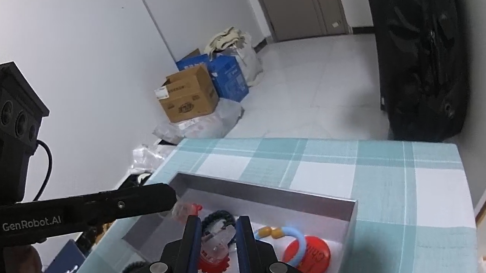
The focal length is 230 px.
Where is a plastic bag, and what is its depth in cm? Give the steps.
Location: (214, 125)
Edges: (167, 140), (242, 109)
Apparent size = √((242 − 167)² + (140 − 109)²) = 81 px
Physical size ≈ 43.7 cm
Depth = focal length × physical size / apparent size = 230 × 43.7 / 81 = 124.1 cm
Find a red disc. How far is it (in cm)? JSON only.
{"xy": [315, 262], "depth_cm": 16.7}
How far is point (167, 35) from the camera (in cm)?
125.3
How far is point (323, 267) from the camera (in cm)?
16.2
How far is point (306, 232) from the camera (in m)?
0.19
